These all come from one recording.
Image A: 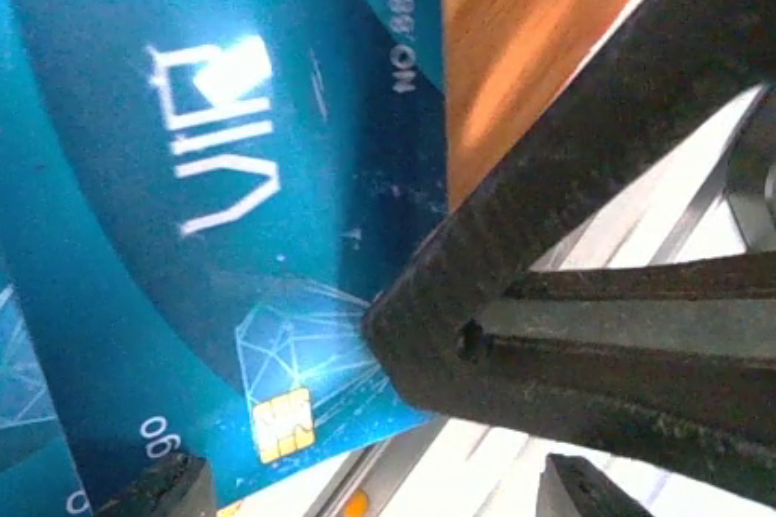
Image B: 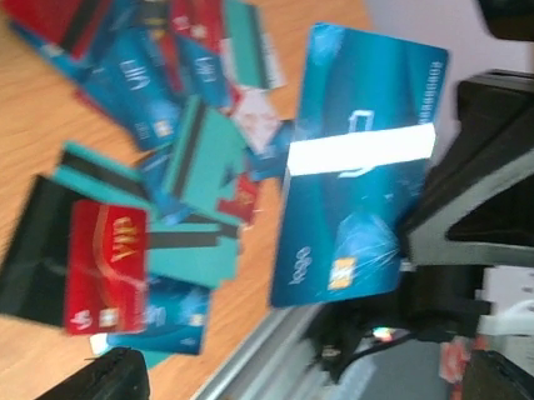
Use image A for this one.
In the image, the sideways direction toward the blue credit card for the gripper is left.
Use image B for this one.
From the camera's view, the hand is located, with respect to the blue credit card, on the left.
